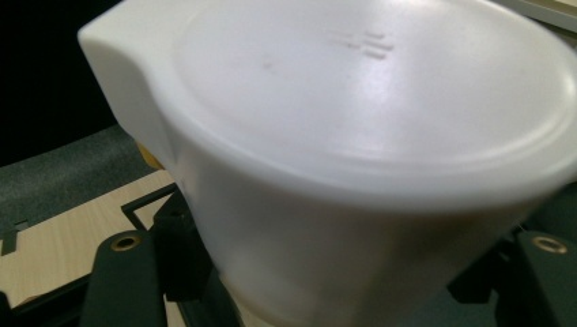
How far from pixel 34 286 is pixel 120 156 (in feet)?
3.55

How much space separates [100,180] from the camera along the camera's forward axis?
1289 millimetres

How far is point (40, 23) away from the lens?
93.7cm

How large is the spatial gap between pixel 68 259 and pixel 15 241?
0.311 ft

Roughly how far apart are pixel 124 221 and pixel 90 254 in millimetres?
68

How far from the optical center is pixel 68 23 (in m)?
0.98

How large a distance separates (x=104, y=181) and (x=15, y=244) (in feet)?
2.98

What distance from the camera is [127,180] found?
1.30 meters

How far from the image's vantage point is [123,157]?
137.9cm

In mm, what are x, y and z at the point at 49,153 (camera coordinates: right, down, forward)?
(-1108, -46, 1365)

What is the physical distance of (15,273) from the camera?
42.8 centimetres

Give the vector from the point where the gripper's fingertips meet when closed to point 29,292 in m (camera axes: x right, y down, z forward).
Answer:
(-0.369, 0.173, 0.297)

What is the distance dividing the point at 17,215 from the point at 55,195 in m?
0.14

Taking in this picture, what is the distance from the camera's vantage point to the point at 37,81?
1.02 m

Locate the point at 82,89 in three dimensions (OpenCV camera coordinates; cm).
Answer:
(-79.0, -28.4, 112.8)

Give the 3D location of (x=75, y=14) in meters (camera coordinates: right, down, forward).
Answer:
(-0.709, -0.497, 0.980)

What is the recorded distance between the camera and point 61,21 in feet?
3.17

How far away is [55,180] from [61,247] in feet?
3.43

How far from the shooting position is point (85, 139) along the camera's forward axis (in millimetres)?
1435
